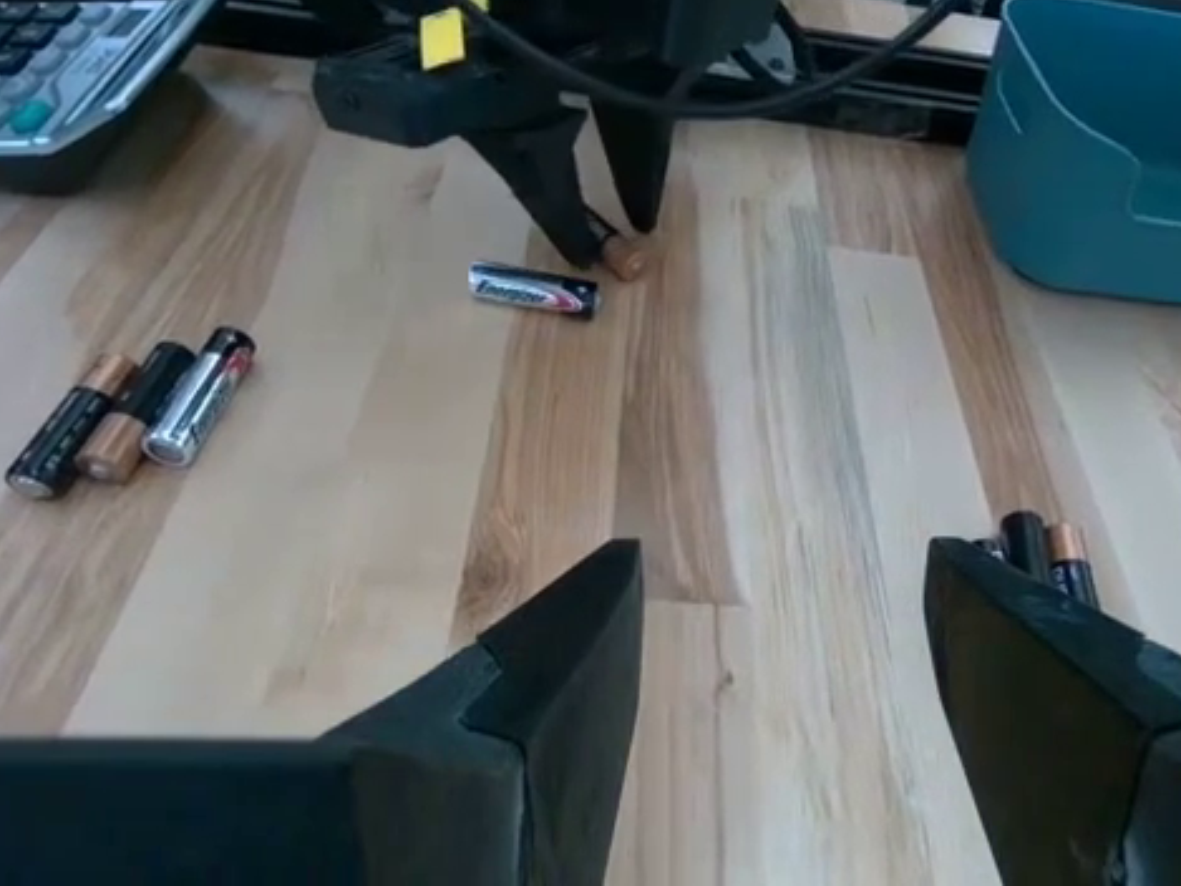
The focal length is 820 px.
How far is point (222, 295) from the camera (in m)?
0.296
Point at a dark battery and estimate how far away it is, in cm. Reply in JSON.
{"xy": [44, 471], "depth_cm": 22.8}
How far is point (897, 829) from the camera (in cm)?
21.3
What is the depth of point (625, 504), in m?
0.265
